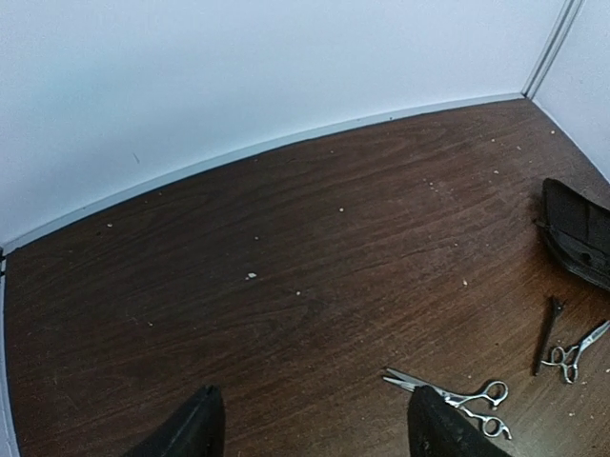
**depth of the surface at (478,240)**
Approx. 39.1 cm

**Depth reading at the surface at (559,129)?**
Approx. 56.3 cm

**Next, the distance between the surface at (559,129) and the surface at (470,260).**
Approx. 50.1 cm

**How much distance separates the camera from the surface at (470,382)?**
Approx. 29.6 cm

